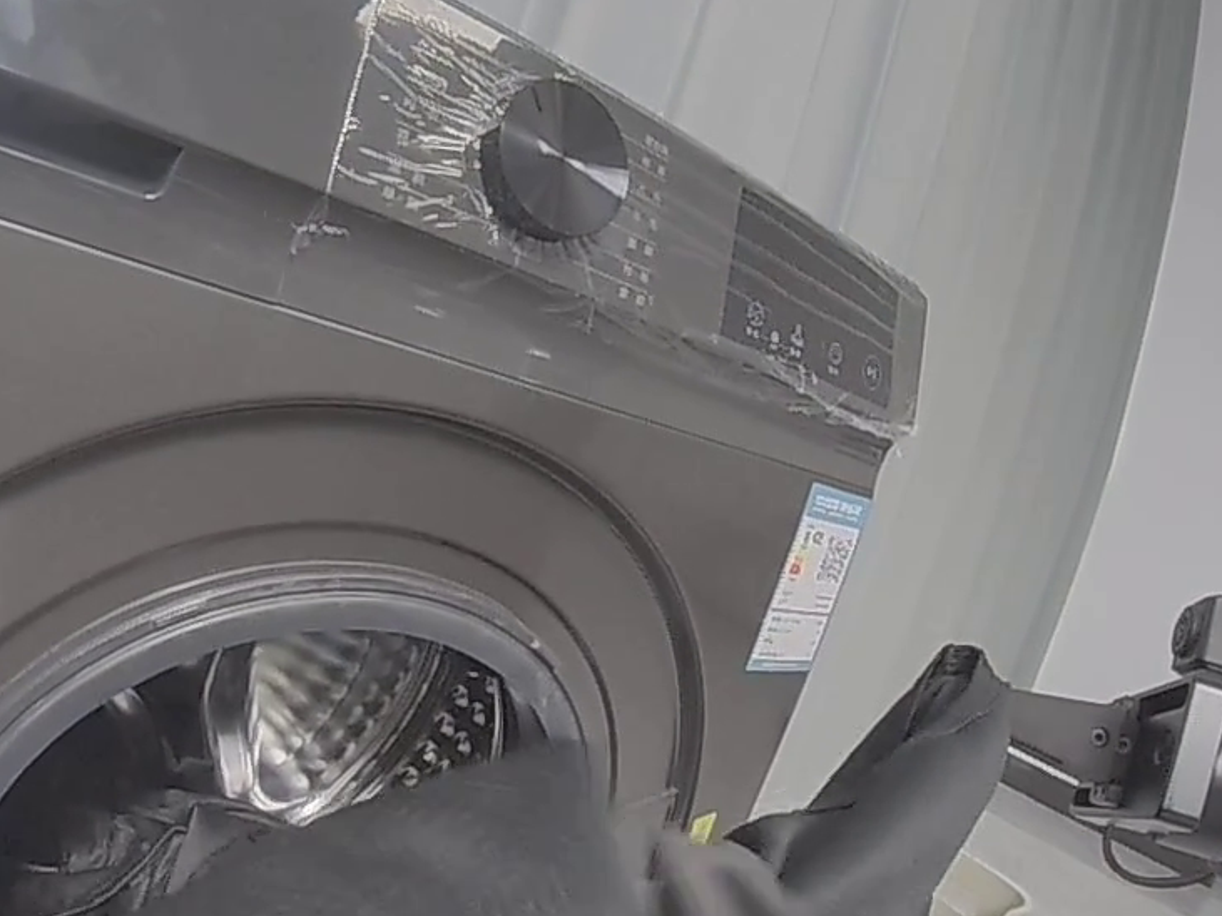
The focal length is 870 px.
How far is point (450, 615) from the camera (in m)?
0.35
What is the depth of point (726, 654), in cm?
45.1
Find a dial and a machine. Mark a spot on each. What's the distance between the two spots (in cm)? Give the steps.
Dial: at (557, 164), depth ≈ 31.2 cm
Machine: at (178, 395), depth ≈ 27.1 cm
Gap in the image plane ≈ 15.1 cm
Depth gap = 31.2 - 27.1 = 4.1 cm
Distance = √(gap in the image plane² + depth gap²) = √(15.1² + 4.1²) = 15.6 cm
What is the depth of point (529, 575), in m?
0.38
